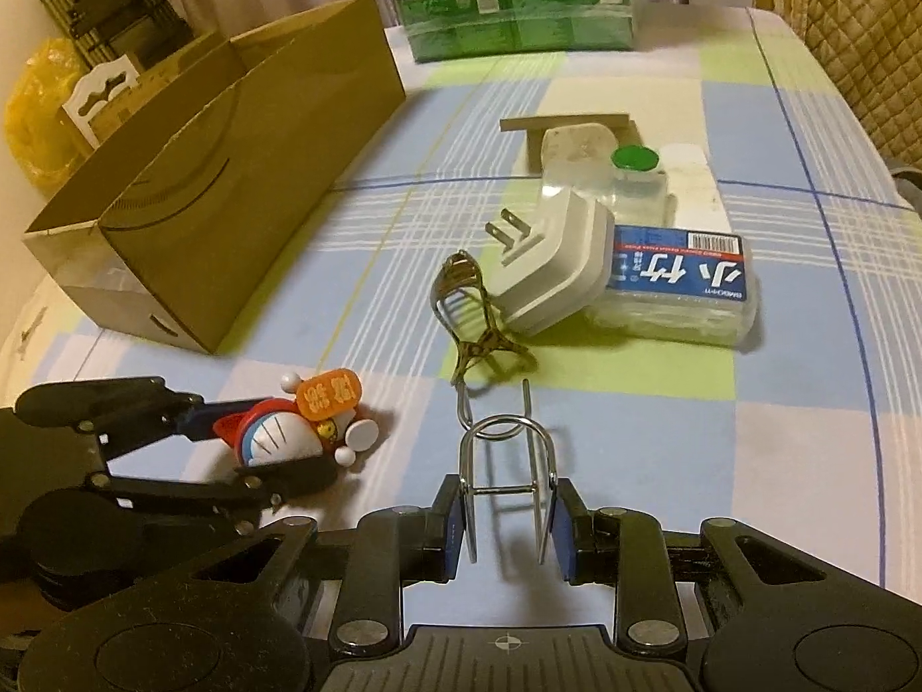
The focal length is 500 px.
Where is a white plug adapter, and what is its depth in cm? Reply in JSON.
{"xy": [550, 271], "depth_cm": 21.5}
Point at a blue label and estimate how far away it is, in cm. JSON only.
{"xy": [650, 259], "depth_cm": 23.0}
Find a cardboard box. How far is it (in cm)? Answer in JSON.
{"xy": [170, 224], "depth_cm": 24.4}
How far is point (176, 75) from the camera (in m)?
0.848
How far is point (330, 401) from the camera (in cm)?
21.4
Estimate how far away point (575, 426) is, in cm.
22.4
